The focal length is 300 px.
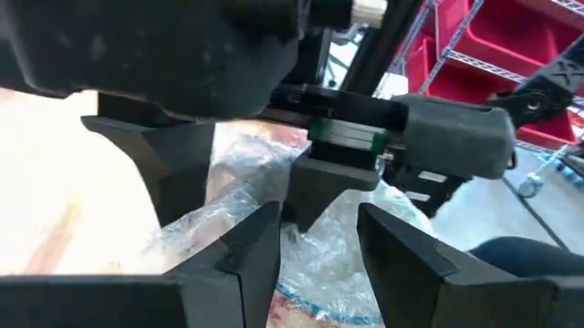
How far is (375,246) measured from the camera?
0.088 m

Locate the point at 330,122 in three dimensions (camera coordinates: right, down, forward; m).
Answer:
(0.014, -0.018, 0.117)

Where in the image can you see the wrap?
(314, 260)

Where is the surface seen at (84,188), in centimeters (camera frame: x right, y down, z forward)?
(-13.3, 1.3, 18.5)

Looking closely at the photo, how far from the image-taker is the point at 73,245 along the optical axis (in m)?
0.161

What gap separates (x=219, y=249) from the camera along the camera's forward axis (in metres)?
0.069

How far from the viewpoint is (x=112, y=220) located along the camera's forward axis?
0.583ft

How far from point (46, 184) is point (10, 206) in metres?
0.020

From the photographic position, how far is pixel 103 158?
20.6cm

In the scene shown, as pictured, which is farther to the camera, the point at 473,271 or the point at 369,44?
the point at 369,44

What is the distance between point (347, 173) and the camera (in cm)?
11.9

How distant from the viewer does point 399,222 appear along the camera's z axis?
0.284ft

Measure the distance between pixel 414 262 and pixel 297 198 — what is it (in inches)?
2.69

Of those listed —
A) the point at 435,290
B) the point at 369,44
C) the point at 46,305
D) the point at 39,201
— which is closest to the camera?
the point at 46,305

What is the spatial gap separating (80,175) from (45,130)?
0.047 m

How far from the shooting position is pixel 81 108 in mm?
231

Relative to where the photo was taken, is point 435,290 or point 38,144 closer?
point 435,290

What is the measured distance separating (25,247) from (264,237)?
0.501ft
